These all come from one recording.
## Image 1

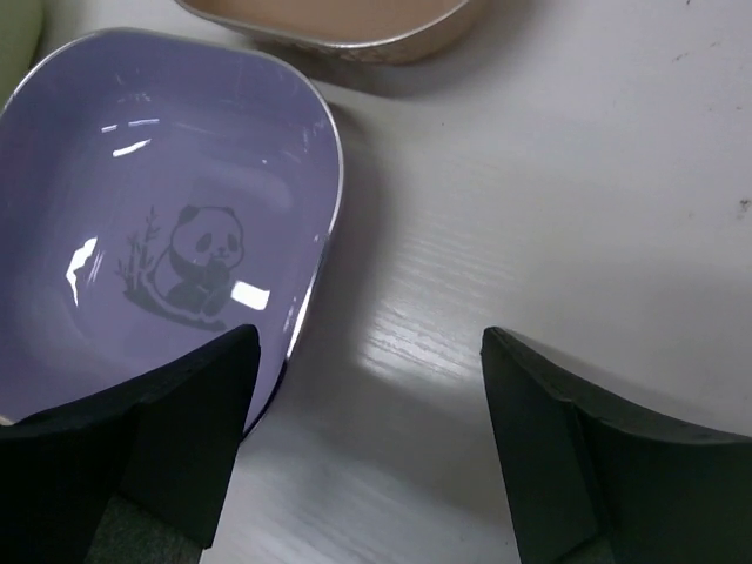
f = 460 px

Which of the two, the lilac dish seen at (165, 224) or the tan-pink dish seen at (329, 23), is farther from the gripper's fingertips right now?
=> the tan-pink dish
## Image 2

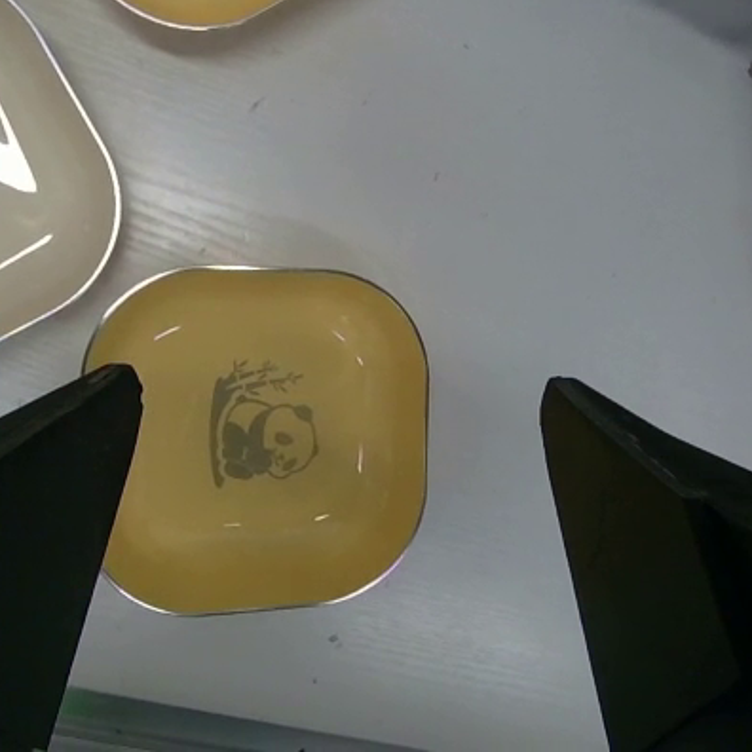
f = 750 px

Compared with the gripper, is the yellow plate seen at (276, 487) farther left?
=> yes
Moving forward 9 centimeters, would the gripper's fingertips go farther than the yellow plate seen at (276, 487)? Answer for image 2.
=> yes
